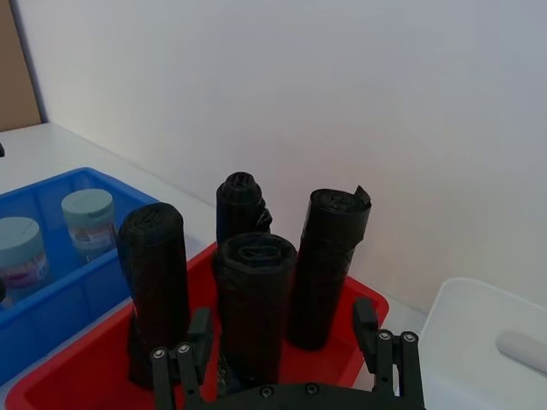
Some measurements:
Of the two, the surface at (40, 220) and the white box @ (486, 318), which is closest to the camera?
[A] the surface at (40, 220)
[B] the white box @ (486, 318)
B
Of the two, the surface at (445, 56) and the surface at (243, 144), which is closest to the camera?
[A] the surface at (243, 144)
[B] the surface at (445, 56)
B
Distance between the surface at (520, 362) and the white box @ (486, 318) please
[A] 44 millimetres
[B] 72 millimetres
A
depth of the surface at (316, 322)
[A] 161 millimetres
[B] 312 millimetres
B
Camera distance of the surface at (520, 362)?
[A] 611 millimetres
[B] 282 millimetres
B
